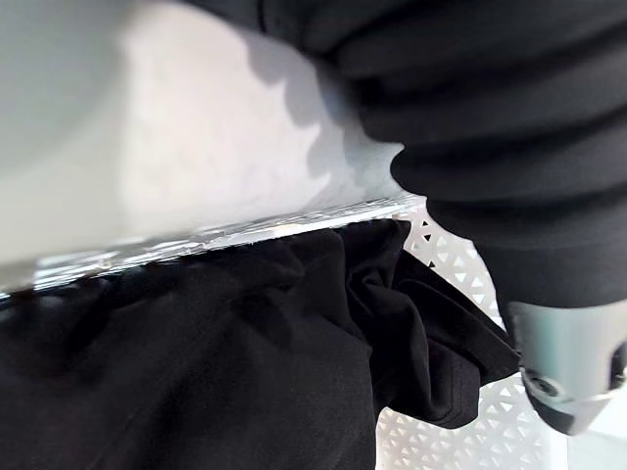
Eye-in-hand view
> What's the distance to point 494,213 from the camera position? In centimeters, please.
Roughly 5.6 cm
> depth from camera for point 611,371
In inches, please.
Roughly 3.0 in
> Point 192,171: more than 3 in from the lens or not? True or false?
False
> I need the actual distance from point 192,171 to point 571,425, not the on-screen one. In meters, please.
Roughly 0.131 m
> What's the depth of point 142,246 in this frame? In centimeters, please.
Roughly 6.1 cm
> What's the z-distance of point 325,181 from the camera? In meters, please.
Roughly 0.070 m
